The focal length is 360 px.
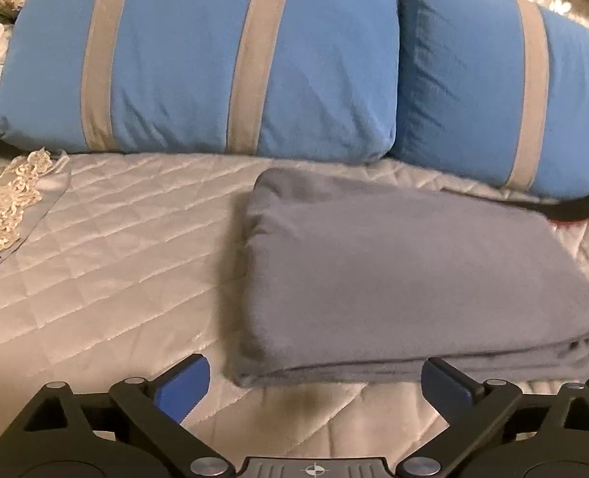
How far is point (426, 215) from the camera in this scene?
0.926ft

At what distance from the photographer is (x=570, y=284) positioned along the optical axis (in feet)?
0.758

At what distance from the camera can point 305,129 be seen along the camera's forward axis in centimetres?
43.8

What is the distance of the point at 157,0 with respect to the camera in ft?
1.176

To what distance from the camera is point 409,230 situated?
26.5cm

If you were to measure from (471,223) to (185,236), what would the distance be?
0.252m

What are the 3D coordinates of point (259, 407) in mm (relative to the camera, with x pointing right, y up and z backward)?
(-20, -90, -178)

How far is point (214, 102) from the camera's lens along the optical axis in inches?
16.35

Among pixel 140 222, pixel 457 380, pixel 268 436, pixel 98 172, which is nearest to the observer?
pixel 457 380

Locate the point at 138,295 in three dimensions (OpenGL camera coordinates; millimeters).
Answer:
(-116, -40, -247)

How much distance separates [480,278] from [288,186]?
0.180 metres

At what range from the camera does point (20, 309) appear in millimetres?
218

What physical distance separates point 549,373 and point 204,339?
0.786 ft

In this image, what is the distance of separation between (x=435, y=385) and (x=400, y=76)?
1.454ft

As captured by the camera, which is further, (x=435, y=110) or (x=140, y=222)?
(x=435, y=110)

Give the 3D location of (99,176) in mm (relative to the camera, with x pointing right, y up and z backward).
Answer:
(-248, 85, -405)

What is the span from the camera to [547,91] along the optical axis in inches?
15.68

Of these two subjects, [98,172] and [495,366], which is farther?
[98,172]

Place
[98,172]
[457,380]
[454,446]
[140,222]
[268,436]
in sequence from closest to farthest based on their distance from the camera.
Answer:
[454,446] → [457,380] → [268,436] → [140,222] → [98,172]

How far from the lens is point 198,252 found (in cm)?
29.7

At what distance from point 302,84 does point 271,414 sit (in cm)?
37.1

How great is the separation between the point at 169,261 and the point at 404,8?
460 millimetres

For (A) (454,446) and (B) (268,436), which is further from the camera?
(B) (268,436)
